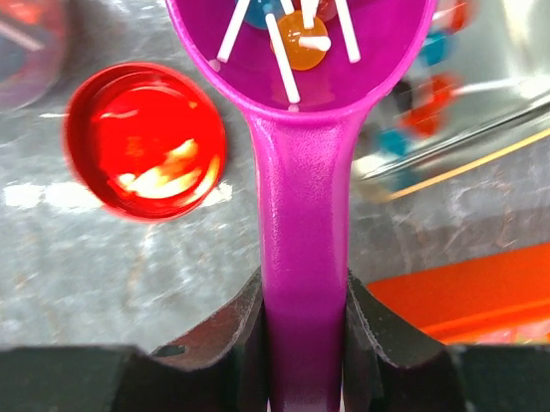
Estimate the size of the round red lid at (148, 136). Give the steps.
True size ≈ 6.5 cm
Edges: (92, 192), (198, 87)
Size in the image = √((198 − 92)² + (192 − 87)²) = 149 px
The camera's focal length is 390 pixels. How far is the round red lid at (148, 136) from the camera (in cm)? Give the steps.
Distance = focal length × true size ÷ size in the image = 390 × 6.5 ÷ 149 = 17.0 cm
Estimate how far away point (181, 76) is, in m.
0.160
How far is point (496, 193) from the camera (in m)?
0.193
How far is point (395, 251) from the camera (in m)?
0.196
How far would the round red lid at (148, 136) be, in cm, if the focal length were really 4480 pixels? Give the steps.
Distance = focal length × true size ÷ size in the image = 4480 × 6.5 ÷ 149 = 195.4 cm
